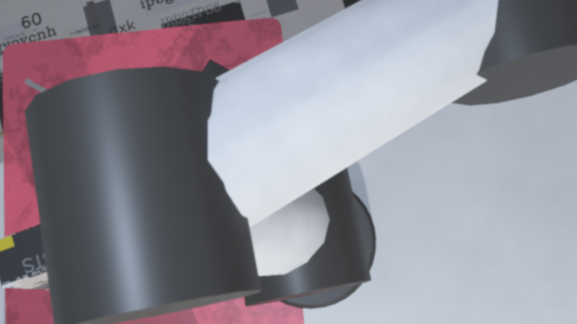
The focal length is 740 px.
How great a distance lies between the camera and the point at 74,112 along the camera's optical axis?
0.340 meters

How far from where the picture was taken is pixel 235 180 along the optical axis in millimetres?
356

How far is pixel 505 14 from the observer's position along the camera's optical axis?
40.3 cm

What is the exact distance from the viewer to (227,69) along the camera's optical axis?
0.781m

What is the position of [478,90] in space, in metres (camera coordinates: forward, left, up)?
(0.449, -0.117, 0.044)

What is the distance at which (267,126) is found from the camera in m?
0.361

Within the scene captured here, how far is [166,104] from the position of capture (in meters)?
0.345

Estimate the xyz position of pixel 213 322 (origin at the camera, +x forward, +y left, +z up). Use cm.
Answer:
(75.7, 7.7, -16.6)

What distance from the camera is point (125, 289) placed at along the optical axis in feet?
1.057

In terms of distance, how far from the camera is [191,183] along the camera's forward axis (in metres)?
0.340

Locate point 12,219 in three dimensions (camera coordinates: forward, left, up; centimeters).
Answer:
(80.2, 29.6, -6.1)

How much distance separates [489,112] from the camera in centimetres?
77.0

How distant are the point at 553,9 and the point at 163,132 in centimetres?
22.1
